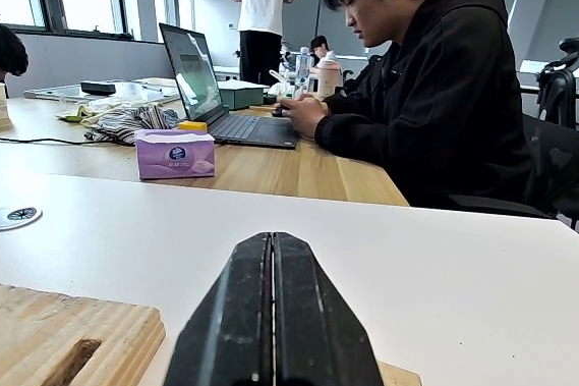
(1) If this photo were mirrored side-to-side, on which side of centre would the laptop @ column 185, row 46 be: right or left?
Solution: right
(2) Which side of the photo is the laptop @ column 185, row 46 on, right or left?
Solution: left
